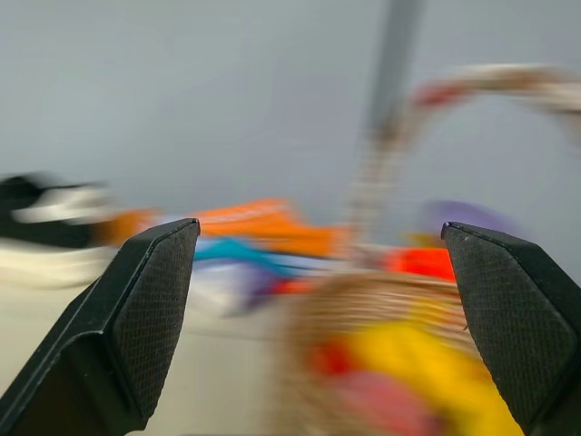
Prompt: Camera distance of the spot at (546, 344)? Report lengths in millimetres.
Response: 62 mm

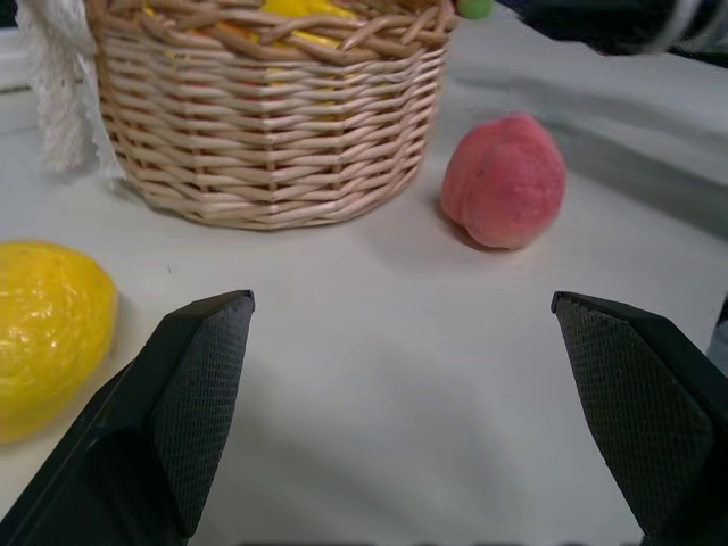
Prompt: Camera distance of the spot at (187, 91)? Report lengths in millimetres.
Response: 185 mm

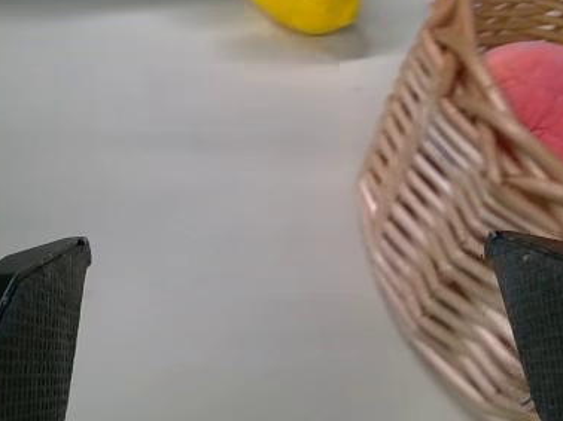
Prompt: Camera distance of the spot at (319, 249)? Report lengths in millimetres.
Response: 253 mm

